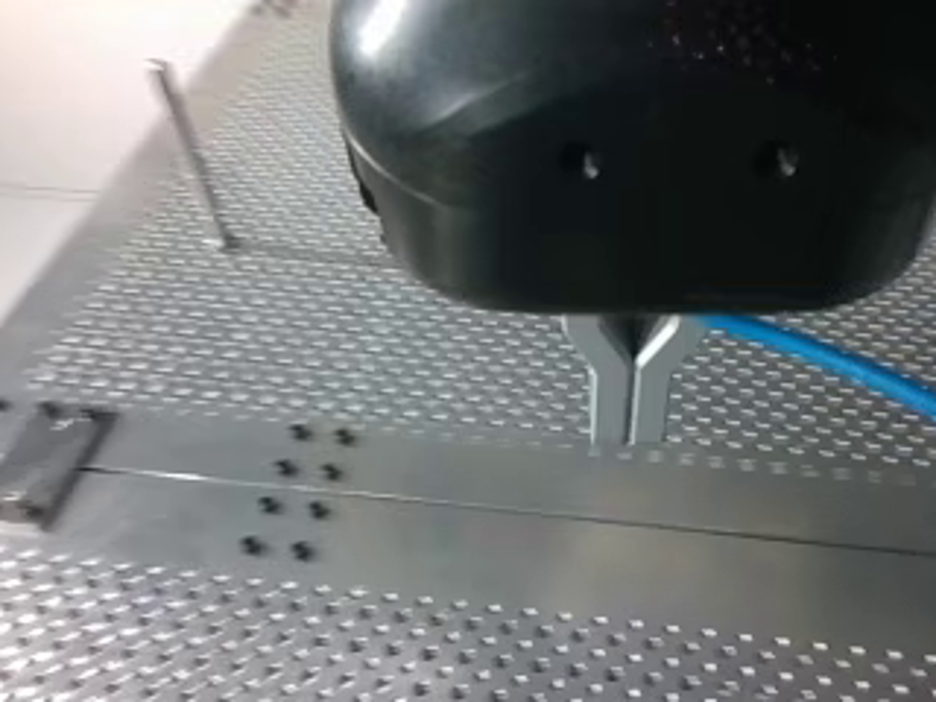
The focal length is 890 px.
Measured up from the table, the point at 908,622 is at 0.0 cm.
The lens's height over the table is 44.9 cm.
